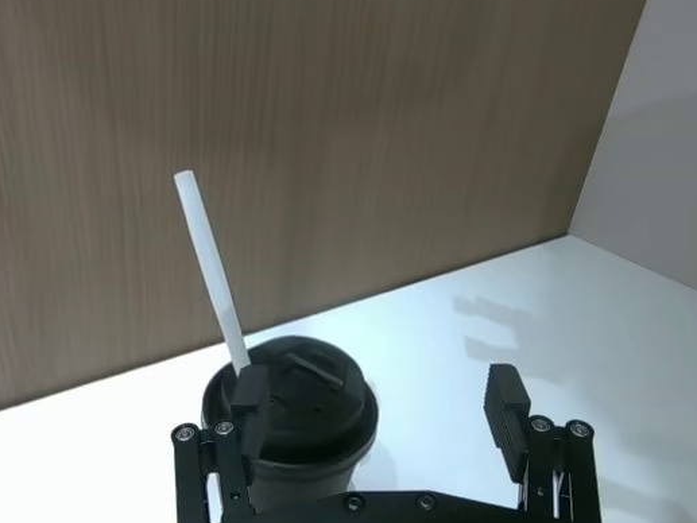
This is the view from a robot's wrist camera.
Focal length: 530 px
I need to know: is the spot at pixel (467, 2) nearer the camera than the spot at pixel (167, 103) is? Answer in JSON.
Answer:
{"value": false}
dist the spot at pixel (394, 476) to the spot at pixel (260, 39), in millimetres? A rough figure will do. Answer in JSON.
Answer:
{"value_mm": 306}
distance from the spot at pixel (57, 268) to the spot at pixel (167, 121), in millimetres? A rough figure will do. Answer in JSON.
Answer:
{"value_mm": 120}
Would you say the spot at pixel (57, 268) sits under 200mm away from the camera? Answer in JSON.
Answer:
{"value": false}
How far apart are the spot at pixel (390, 448) and the spot at pixel (467, 2) in real space, point to point, in millimetres? A rough figure will do. Answer in JSON.
Answer:
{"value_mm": 389}
How far is the spot at pixel (167, 121) from where the picture was taken, in millimetres? A rough figure will do. Answer in JSON.
Answer:
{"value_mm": 352}
